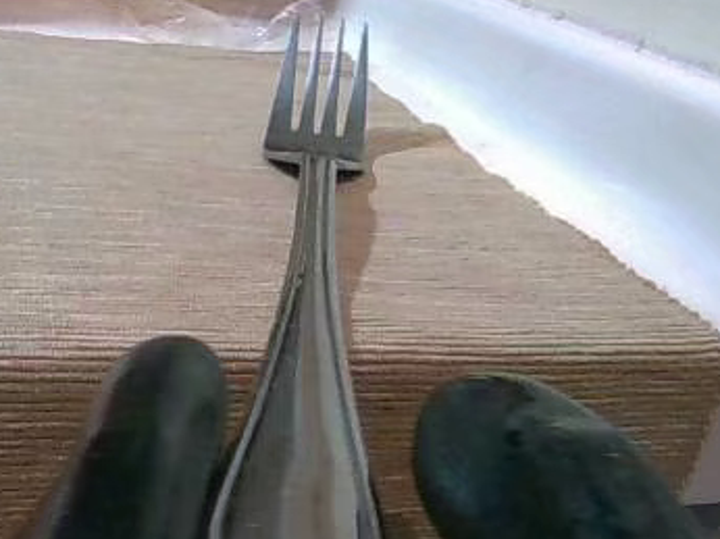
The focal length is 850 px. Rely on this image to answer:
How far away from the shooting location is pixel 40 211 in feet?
0.518

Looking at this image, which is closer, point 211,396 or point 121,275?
point 211,396

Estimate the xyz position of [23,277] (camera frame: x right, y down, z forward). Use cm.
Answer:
(-5.4, 0.1, 13.1)

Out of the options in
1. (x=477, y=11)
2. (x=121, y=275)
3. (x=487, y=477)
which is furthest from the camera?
(x=477, y=11)

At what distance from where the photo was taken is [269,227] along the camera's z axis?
0.169 metres

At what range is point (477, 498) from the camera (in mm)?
83

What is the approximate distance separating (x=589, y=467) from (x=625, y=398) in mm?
76

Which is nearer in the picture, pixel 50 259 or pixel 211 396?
pixel 211 396

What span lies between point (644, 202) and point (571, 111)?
4.2 centimetres

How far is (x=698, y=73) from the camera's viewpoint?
0.204 m

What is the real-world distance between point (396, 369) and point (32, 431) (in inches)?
2.13

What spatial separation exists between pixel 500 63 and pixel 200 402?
19.6 centimetres

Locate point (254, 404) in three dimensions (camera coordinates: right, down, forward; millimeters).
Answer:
(-15, 19, 117)

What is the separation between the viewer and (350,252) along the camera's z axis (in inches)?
6.51

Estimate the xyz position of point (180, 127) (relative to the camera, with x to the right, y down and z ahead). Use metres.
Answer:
(-0.048, -0.037, 0.224)

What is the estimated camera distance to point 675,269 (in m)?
0.179

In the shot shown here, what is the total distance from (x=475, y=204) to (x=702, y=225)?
1.90 inches

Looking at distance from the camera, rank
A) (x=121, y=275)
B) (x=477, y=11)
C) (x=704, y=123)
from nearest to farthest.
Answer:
(x=121, y=275) < (x=704, y=123) < (x=477, y=11)

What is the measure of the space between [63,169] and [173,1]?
0.267 m

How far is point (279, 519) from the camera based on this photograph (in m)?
0.098

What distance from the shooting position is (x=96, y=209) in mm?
164

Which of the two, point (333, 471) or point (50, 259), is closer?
point (333, 471)

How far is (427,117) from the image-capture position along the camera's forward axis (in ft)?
0.883
